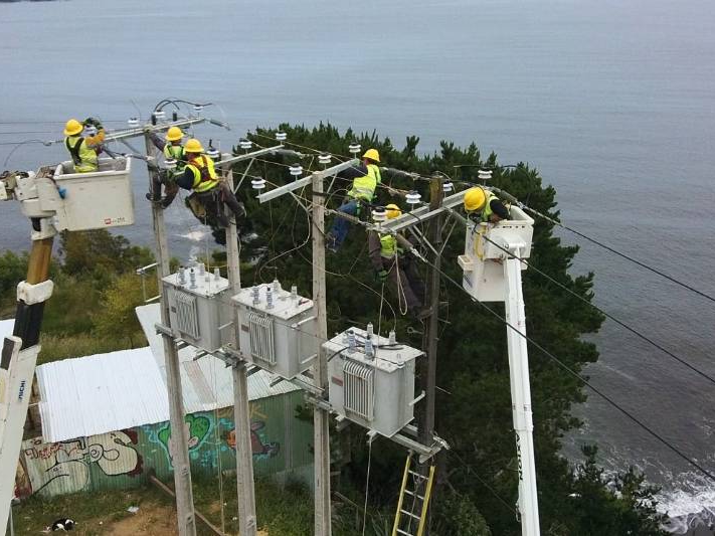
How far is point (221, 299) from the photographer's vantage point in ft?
44.6

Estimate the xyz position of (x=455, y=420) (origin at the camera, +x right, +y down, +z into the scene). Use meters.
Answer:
(2.67, 4.19, 19.70)

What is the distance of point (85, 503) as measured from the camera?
19.9 metres

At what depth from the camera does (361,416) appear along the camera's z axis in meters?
11.7

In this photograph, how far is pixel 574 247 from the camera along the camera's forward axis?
25.6 meters

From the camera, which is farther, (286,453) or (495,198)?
(286,453)

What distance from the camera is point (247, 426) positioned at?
13.8 m

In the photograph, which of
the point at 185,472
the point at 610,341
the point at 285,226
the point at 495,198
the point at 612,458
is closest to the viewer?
the point at 495,198

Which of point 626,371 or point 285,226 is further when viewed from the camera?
point 626,371

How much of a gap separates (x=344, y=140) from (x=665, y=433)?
22470mm

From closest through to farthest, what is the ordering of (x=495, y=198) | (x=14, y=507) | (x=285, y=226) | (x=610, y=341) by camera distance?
(x=495, y=198) → (x=14, y=507) → (x=285, y=226) → (x=610, y=341)

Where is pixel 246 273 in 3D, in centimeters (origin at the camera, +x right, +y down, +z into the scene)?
(-447, 20, 2868)

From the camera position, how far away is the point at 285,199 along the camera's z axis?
25372 millimetres

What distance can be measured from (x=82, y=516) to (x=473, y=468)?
11.3 metres

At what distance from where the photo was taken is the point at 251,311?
1283cm

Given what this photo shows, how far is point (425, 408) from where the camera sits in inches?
465

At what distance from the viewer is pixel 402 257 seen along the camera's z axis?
12.8 metres

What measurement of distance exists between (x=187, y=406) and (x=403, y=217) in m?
12.3

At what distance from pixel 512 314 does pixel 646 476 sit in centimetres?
2881

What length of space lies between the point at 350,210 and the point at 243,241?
57.9 feet

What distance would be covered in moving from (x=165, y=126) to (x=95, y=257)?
35.8 m

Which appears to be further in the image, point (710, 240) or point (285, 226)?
point (710, 240)

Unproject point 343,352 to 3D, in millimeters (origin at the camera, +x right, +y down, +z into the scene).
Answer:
(-232, 1379, 11648)
